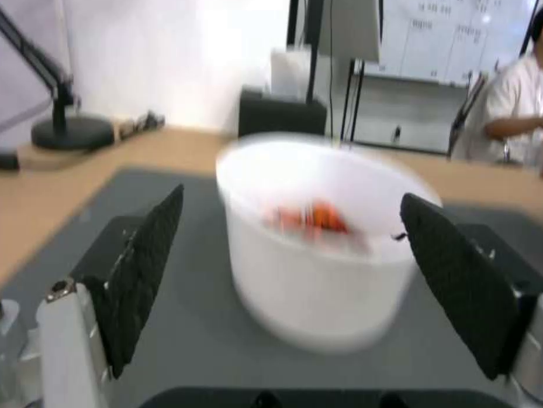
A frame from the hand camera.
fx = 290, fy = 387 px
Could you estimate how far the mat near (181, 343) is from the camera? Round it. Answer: 10 inches.
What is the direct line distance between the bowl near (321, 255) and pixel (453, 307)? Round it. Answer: 6 inches.
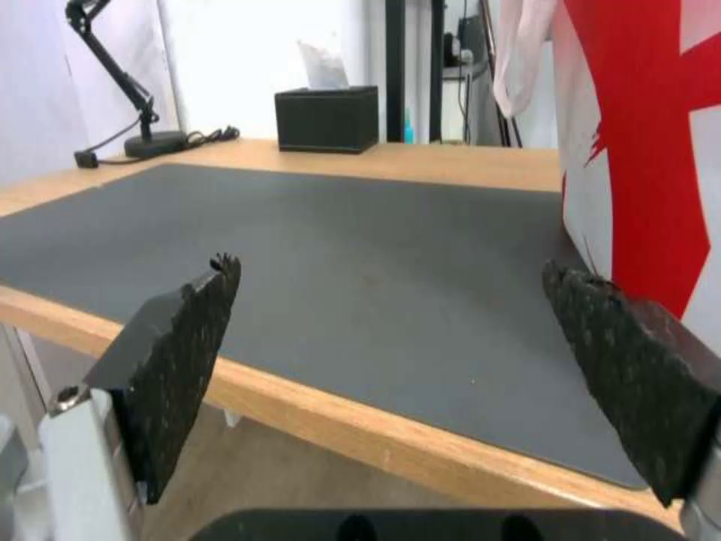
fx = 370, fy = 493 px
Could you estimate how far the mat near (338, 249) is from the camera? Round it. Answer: 17 inches.
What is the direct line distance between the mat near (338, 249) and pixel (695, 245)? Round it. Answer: 12 inches.
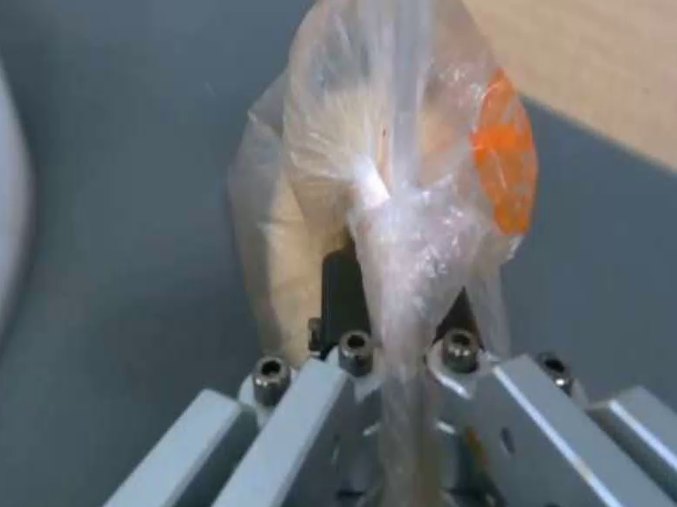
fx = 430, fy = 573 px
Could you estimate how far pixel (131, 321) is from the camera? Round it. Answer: 6 inches.
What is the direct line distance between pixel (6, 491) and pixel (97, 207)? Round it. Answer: 3 inches.
